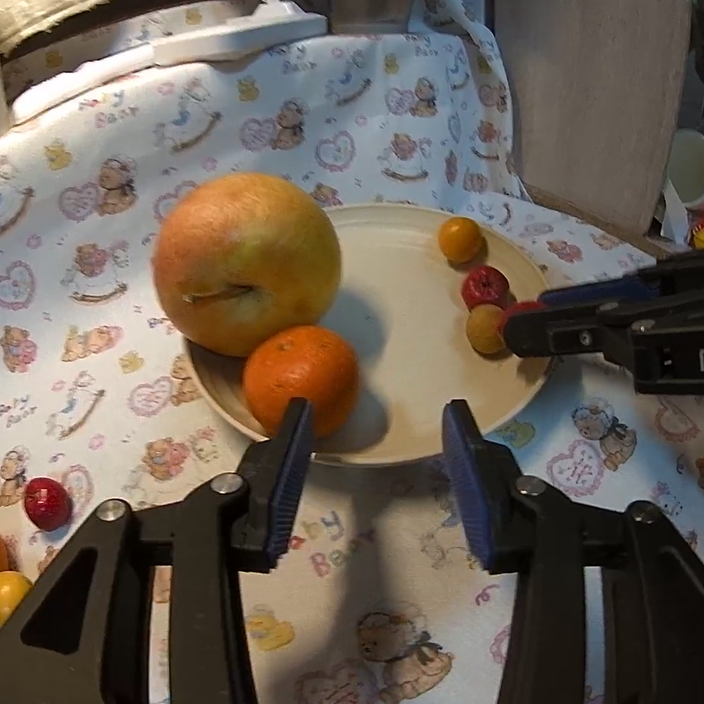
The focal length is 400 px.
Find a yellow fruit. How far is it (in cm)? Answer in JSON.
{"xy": [485, 319], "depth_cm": 19.1}
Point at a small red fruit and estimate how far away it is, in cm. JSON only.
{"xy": [485, 284], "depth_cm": 21.1}
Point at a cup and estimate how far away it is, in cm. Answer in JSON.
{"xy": [697, 167], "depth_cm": 26.7}
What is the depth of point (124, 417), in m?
0.174
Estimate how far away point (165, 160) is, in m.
0.220
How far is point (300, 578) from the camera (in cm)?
12.0
